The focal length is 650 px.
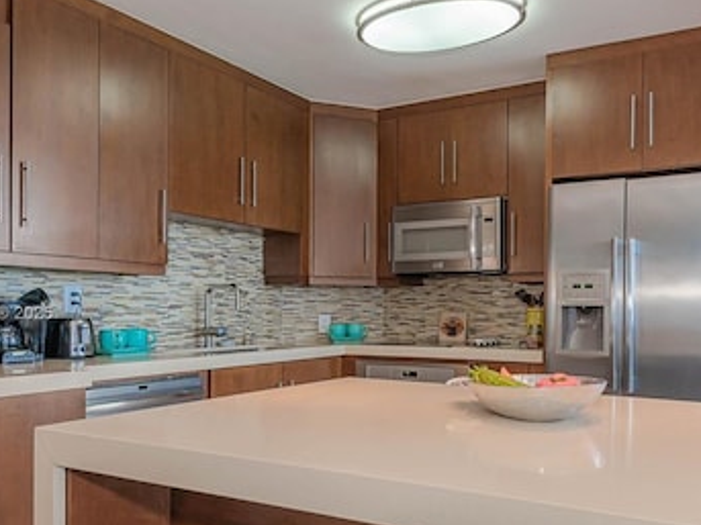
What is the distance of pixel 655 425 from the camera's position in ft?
3.88

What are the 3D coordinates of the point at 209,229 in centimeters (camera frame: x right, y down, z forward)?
(-77, -17, 386)

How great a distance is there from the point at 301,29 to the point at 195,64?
2.02 feet

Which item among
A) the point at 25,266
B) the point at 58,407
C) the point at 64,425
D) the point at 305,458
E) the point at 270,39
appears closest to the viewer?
the point at 305,458

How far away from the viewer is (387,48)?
275cm

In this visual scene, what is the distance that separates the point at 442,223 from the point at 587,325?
1132 millimetres

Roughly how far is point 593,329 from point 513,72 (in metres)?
1.46

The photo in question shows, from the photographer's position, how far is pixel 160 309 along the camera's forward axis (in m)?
3.51

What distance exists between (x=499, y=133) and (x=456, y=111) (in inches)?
12.8

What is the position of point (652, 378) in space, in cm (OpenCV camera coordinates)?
(139, 53, 279)

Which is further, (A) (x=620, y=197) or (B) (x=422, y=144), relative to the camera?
(B) (x=422, y=144)

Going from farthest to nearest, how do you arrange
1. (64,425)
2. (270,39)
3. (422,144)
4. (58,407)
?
(422,144), (270,39), (58,407), (64,425)

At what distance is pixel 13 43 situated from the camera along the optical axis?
267 cm

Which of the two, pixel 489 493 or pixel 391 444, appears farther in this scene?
pixel 391 444

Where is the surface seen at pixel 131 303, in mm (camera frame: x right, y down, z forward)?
(-1044, 212, 3365)

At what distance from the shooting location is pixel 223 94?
3563mm

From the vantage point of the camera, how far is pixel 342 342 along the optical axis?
420 cm

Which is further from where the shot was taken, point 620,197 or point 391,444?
point 620,197

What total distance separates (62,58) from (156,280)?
3.71ft

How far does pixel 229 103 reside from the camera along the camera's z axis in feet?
11.8

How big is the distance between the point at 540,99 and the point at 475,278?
115 cm

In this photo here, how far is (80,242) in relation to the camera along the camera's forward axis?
9.38 feet

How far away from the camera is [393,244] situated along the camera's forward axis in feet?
13.2
